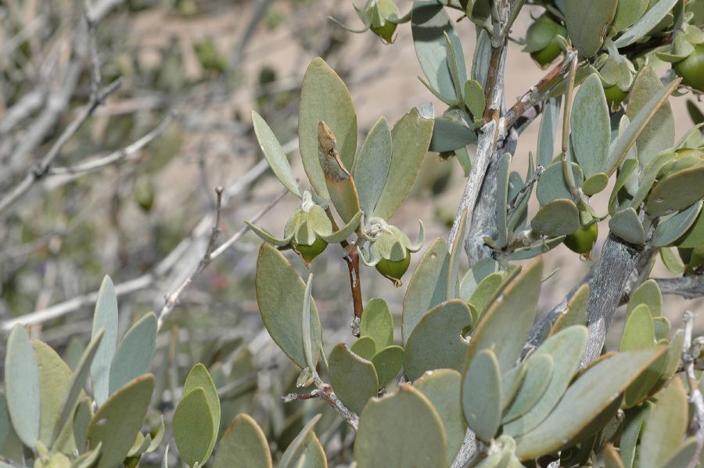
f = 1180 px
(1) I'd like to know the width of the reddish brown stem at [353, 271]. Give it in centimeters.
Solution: 0.2 cm.
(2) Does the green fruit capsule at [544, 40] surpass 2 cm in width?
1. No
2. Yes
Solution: 1.
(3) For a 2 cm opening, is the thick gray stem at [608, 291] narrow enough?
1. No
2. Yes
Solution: 2.
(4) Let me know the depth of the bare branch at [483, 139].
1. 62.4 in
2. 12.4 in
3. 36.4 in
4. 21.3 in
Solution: 2.
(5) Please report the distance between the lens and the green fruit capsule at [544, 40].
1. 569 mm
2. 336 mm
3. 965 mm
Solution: 2.
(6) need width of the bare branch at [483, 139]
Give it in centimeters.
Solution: 0.5 cm.
